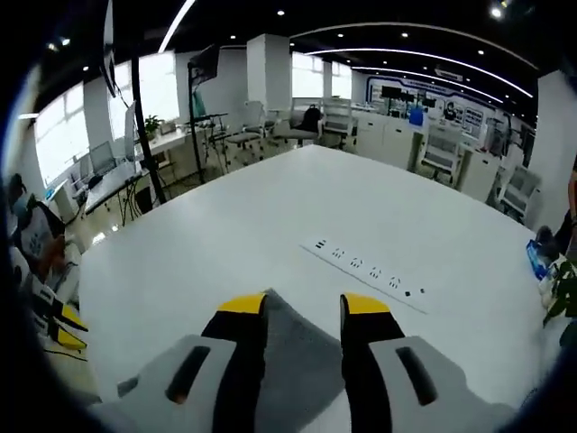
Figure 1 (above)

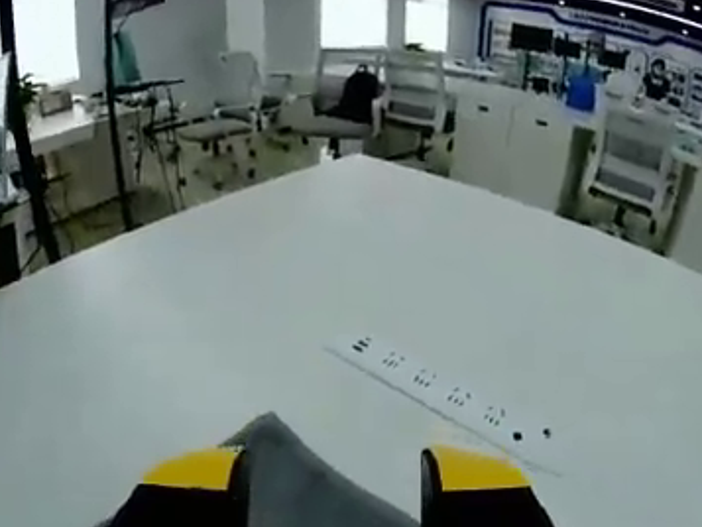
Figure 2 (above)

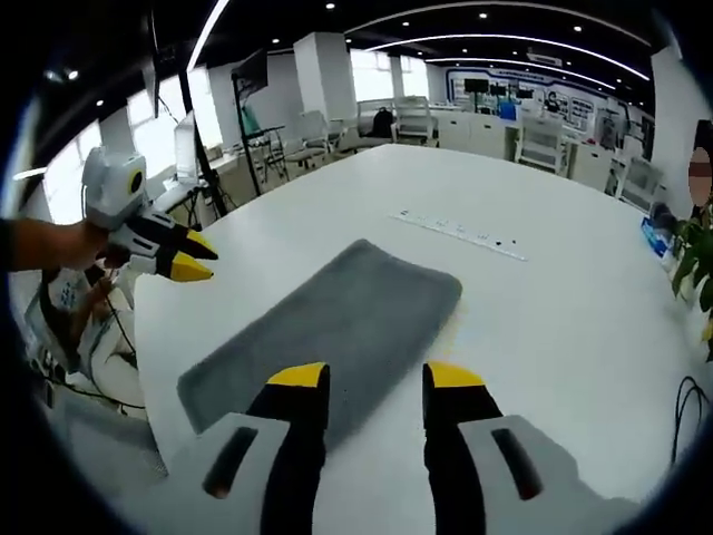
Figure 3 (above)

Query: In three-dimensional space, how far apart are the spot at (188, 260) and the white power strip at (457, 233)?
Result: 0.41 meters.
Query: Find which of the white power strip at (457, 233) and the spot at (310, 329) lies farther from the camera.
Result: The white power strip at (457, 233).
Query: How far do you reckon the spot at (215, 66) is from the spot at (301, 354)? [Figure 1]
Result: 1.85 meters.
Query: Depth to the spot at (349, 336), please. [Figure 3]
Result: 0.27 meters.
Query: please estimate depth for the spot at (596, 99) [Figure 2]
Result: 2.53 meters.
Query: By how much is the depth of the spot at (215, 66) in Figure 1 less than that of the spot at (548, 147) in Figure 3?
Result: 0.46 meters.
